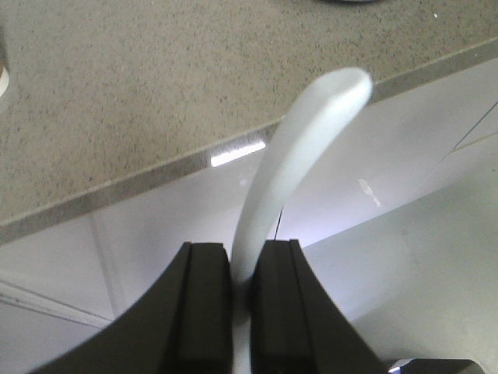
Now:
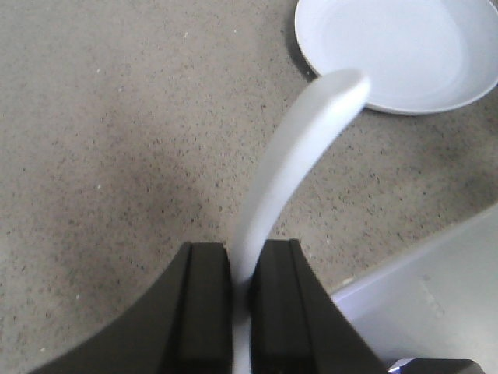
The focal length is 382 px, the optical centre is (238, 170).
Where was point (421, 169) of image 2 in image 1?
[358, 43]
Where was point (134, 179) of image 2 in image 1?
[120, 43]
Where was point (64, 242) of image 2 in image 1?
[60, 83]
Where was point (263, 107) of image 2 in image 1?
out of view
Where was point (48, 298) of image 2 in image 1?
[45, 118]
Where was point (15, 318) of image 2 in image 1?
[18, 130]
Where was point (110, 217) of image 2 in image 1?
[98, 68]
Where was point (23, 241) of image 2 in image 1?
[28, 82]
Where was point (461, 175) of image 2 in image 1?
[390, 49]
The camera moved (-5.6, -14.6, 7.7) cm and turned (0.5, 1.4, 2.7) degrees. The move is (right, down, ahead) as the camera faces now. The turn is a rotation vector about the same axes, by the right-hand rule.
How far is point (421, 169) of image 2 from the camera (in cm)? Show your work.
In image 1: (358, 43)
Lens distortion: small
Corrected for the turn = (358, 43) rotated by (-0.5, -1.4, -2.7) degrees = (342, 42)
Shift in y = 42 − 169 = -127 px
Pixels from centre = 42 − 170 = -128 px
Depth = (focal length × move down − pixels from centre × move ahead) ÷ shift = (382 × (-14.6) − (-128) × 7.7) ÷ (-127) = (-5577.2 − (-985.6)) ÷ (-127) = -4591.6 ÷ (-127) = 36.2 cm
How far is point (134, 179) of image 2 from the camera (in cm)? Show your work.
In image 1: (120, 43)
Lens distortion: small
Corrected for the turn = (120, 43) rotated by (-0.5, -1.4, -2.7) degrees = (104, 52)
Shift in y = 52 − 179 = -127 px
Pixels from centre = 52 − 170 = -118 px
Depth = (focal length × move down − pixels from centre × move ahead) ÷ shift = (382 × (-14.6) − (-118) × 7.7) ÷ (-127) = (-5577.2 − (-908.6)) ÷ (-127) = -4668.6 ÷ (-127) = 36.8 cm
